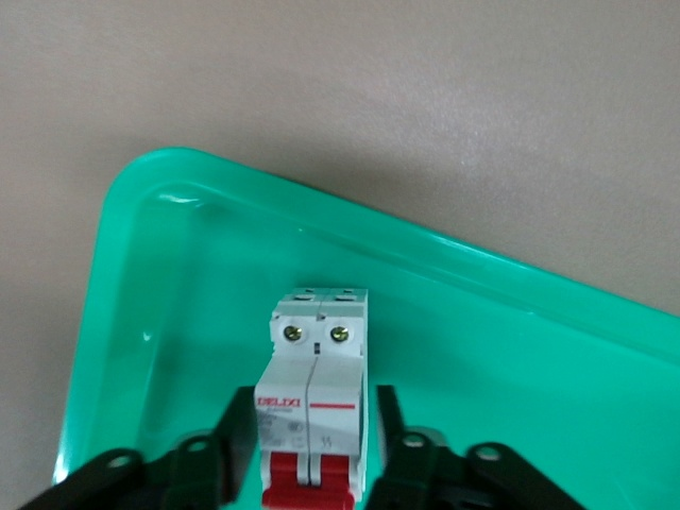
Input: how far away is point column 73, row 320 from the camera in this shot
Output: 8.6 inches
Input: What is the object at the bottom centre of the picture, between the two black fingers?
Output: A white circuit breaker
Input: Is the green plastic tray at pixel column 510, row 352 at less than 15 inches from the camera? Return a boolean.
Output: True
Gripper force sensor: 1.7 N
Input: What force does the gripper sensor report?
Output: 1.7 N
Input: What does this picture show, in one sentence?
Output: A white circuit breaker with a red switch sits between two black gripper fingers over a green plastic tray on a grey-beige surface.
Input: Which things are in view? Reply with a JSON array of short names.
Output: ["circuit breaker", "green tray", "black gripper fingers", "grey-beige surface"]
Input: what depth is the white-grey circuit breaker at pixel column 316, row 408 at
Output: 5.4 inches
